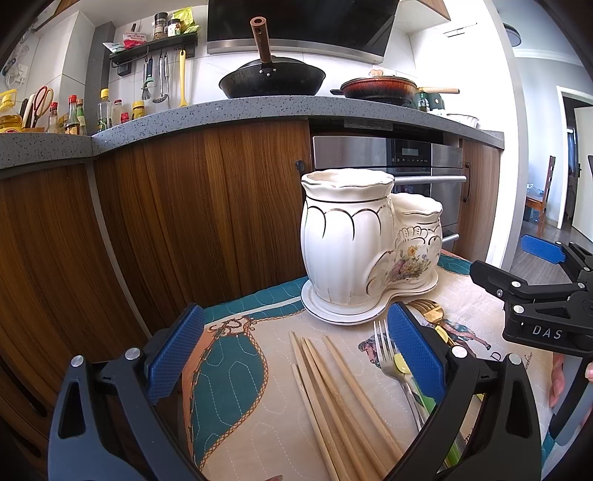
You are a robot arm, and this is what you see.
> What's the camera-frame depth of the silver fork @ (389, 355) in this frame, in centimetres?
Around 18.3cm.
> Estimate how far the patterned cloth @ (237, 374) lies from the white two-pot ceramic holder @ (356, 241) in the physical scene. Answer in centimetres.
Roughly 15.6cm.
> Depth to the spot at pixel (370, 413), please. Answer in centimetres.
Somewhere near 13.2cm.
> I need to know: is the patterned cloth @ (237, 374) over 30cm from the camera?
no
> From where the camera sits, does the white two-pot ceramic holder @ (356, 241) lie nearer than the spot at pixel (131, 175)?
yes
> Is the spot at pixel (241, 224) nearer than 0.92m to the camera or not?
yes
